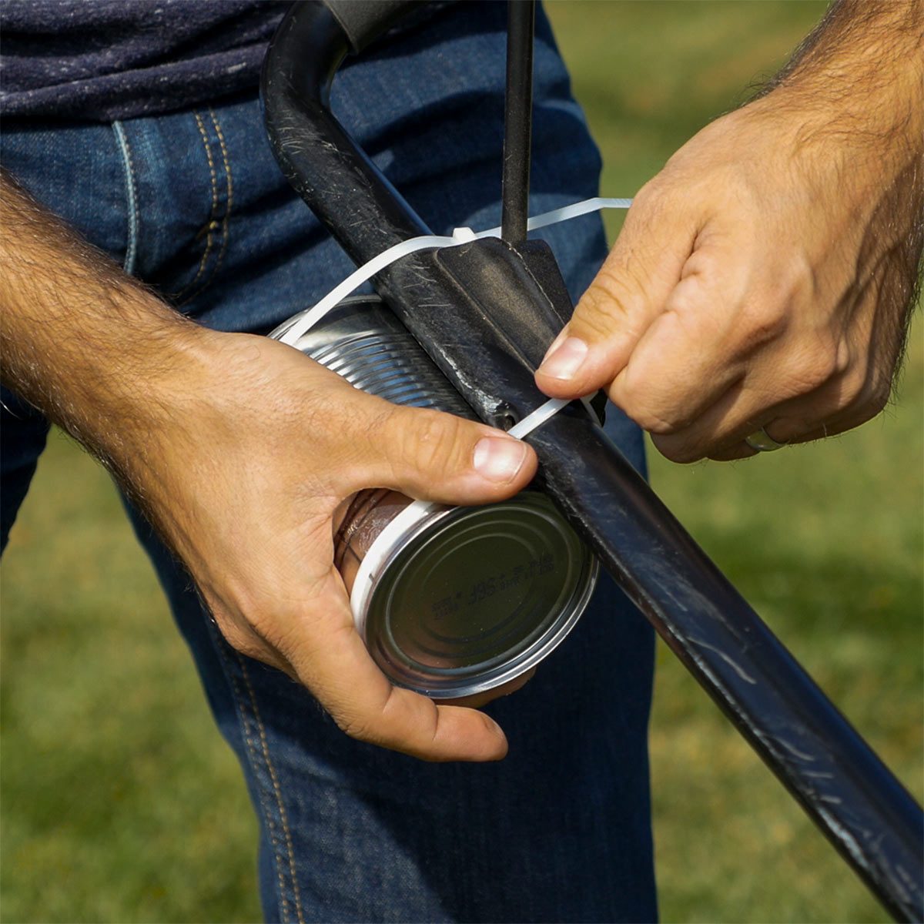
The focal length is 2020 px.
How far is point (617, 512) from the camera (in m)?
0.614
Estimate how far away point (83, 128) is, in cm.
78.4
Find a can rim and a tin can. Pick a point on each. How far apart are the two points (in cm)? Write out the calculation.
Can rim: pixel (402, 541), depth ≈ 62.3 cm
Tin can: pixel (443, 554), depth ≈ 65.0 cm
Difference in the image plane ≈ 1.3 cm
Depth difference = 65.0 − 62.3 = 2.7 cm
Total distance = √(difference in the image plane² + depth difference²) = √(1.3² + 2.7²) = 3.0 cm
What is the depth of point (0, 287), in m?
0.695
